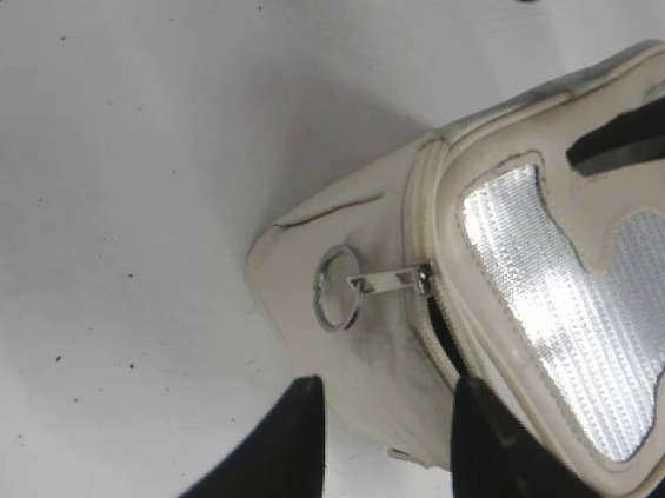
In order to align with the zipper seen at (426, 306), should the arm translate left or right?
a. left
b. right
b
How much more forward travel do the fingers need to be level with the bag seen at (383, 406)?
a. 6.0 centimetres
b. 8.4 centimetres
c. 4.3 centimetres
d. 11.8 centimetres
b
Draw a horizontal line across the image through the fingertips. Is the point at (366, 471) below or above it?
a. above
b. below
b
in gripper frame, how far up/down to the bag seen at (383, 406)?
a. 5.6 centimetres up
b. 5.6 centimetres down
b
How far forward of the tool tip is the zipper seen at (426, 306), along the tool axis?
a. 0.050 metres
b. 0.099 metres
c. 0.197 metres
a
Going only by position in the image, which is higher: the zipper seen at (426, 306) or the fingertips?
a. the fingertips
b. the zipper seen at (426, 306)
b
